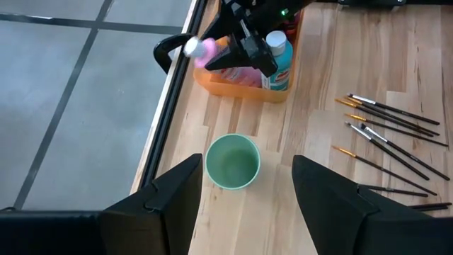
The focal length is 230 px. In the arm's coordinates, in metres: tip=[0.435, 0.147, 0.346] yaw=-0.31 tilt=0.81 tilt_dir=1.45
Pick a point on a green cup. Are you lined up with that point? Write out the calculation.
Green cup: at (232, 161)
Where the gripper would land, going straight down: (271, 218)
Offset right in the image ≈ -0.063 m
Offset up in the image ≈ 0.098 m
Image right, in the arm's axes = (cos(yaw), sin(yaw)) = (cos(-0.31), sin(-0.31)) = (0.952, -0.305)
Image up, in the arm's axes = (-sin(yaw), cos(yaw)) = (0.305, 0.952)
Move = offset right · image right + offset up · image up = -0.063 · (0.952, -0.305) + 0.098 · (0.305, 0.952) = (-0.030, 0.113) m
Target = tip + move = (0.435, 0.147) + (-0.030, 0.113) = (0.405, 0.260) m
Distance to move = √((-0.030)² + 0.113²) = 0.117 m
Lined up (within 0.02 m)? 0.117 ≥ 0.02, so no
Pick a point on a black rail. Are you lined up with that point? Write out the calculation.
Black rail: at (166, 127)
Where the gripper would land, going straight down: (271, 218)
Offset right in the image ≈ -0.200 m
Offset up in the image ≈ 0.179 m
Image right, in the arm's axes = (cos(yaw), sin(yaw)) = (cos(-0.31), sin(-0.31)) = (0.952, -0.305)
Image up, in the arm's axes = (-sin(yaw), cos(yaw)) = (0.305, 0.952)
Move = offset right · image right + offset up · image up = -0.200 · (0.952, -0.305) + 0.179 · (0.305, 0.952) = (-0.136, 0.231) m
Target = tip + move = (0.435, 0.147) + (-0.136, 0.231) = (0.299, 0.378) m
Distance to move = √((-0.136)² + 0.231²) = 0.268 m
Lined up (within 0.02 m)? 0.268 ≥ 0.02, so no
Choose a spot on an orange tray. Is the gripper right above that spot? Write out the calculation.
Orange tray: at (237, 88)
Where the gripper would land, going straight down: (271, 218)
Offset right in the image ≈ -0.044 m
Offset up in the image ≈ 0.224 m
Image right, in the arm's axes = (cos(yaw), sin(yaw)) = (cos(-0.31), sin(-0.31)) = (0.952, -0.305)
Image up, in the arm's axes = (-sin(yaw), cos(yaw)) = (0.305, 0.952)
Move = offset right · image right + offset up · image up = -0.044 · (0.952, -0.305) + 0.224 · (0.305, 0.952) = (0.026, 0.227) m
Target = tip + move = (0.435, 0.147) + (0.026, 0.227) = (0.461, 0.374) m
Distance to move = √(0.026² + 0.227²) = 0.228 m
Lined up (within 0.02 m)? 0.228 ≥ 0.02, so no
